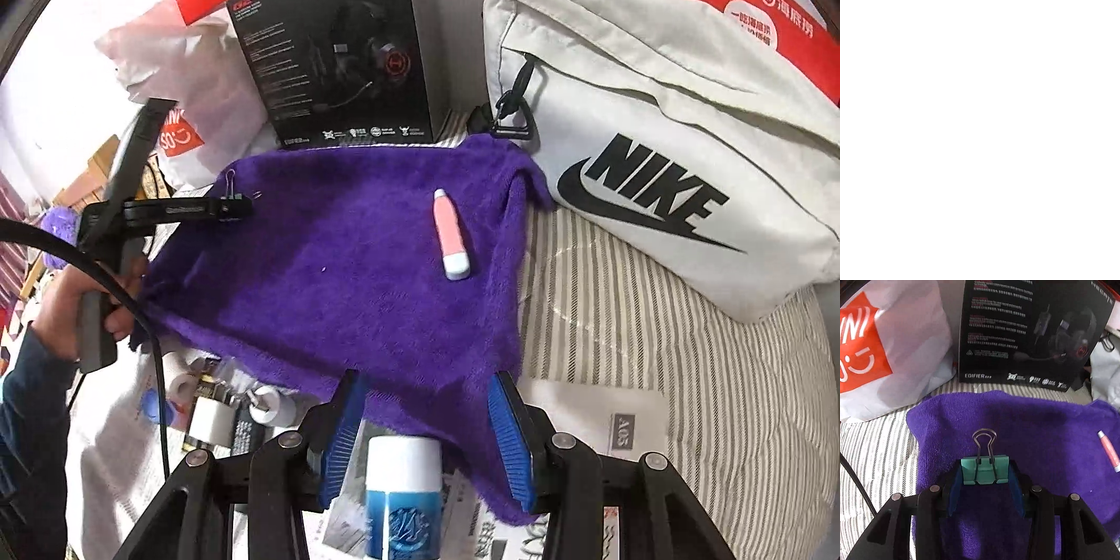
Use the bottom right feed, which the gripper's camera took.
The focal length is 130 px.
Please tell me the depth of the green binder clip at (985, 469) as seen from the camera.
0.109 m
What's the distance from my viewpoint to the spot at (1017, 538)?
0.084 m
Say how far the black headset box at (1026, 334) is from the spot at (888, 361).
0.153 m
